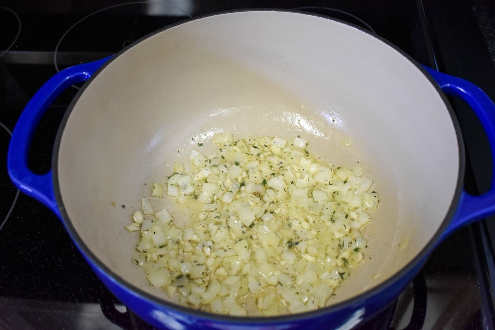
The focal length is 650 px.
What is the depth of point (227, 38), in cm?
55.8
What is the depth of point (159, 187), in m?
0.551
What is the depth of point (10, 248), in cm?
50.1
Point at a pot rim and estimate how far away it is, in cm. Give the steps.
Position in the image: (286, 317)
Opposite edges: (57, 204), (458, 198)
Size in the image = sqrt((458 - 57)**2 + (204 - 198)**2) = 401 px
Actual size ~ 24.1 cm
Depth = focal length * actual size / size in the image = 650 * 24.1 / 401 = 39.1 cm
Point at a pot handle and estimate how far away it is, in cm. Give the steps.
Position in the image: (27, 131)
Opposite edges: (22, 190), (64, 69)
Size in the image = sqrt((64 - 22)**2 + (190 - 69)**2) = 128 px
Actual size ~ 9.0 cm
Depth = focal length * actual size / size in the image = 650 * 9.0 / 128 = 45.7 cm
